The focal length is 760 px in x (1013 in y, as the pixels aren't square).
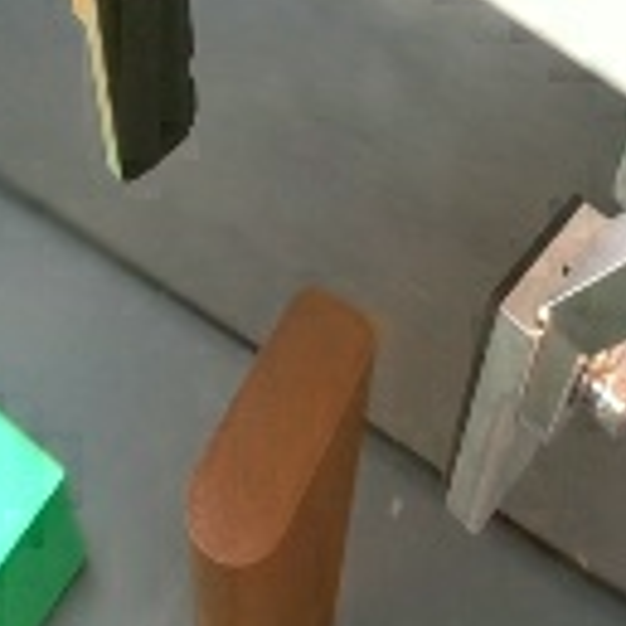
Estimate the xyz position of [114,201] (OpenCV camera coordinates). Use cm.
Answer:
(-10.4, -4.3, 39.5)

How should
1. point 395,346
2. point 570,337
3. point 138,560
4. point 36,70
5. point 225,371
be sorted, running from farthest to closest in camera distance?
point 36,70 > point 225,371 > point 395,346 > point 138,560 > point 570,337

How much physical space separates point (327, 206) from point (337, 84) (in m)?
0.041

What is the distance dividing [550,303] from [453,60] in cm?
24.5

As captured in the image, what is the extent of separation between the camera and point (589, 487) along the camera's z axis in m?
0.322

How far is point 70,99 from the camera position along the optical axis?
15.83 inches

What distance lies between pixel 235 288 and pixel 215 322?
0.022 meters

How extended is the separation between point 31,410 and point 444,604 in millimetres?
203

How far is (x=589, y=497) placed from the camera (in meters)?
0.322

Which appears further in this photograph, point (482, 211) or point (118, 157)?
point (482, 211)

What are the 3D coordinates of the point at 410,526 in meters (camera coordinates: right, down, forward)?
(0.043, 0.072, 0.336)

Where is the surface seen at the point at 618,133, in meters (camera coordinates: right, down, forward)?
(0.121, -0.053, 0.317)

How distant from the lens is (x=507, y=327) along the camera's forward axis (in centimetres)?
11.1

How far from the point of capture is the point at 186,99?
0.541 feet

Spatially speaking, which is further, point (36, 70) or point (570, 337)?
point (36, 70)

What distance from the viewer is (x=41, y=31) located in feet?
1.334

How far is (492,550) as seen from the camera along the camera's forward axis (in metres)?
0.333

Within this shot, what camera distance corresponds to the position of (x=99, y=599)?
30.6cm

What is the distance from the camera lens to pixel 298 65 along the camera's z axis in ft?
1.183

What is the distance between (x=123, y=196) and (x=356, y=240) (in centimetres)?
12.6

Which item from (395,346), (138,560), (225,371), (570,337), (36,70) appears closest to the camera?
(570,337)

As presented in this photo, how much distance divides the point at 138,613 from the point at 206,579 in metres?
0.158

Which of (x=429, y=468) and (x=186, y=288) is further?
(x=186, y=288)
